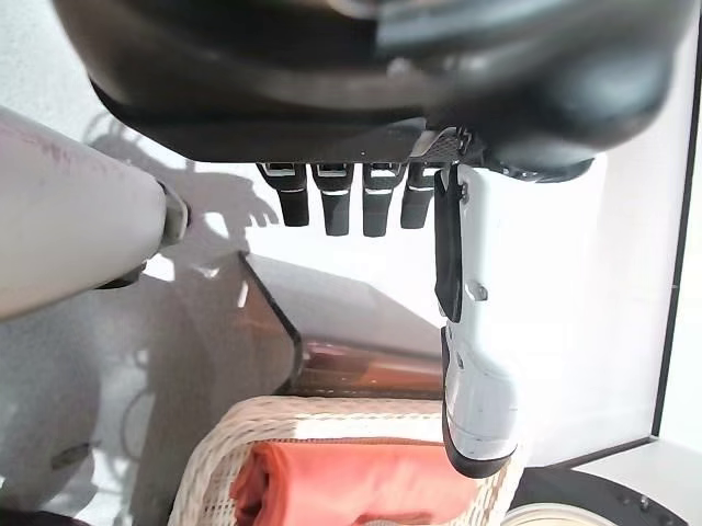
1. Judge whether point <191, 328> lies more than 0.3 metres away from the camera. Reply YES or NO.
YES
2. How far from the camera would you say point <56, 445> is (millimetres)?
486
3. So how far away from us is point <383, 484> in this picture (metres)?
0.291
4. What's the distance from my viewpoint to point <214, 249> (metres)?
0.589
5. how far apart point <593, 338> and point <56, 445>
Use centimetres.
134.3
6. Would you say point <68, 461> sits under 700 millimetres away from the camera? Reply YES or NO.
YES
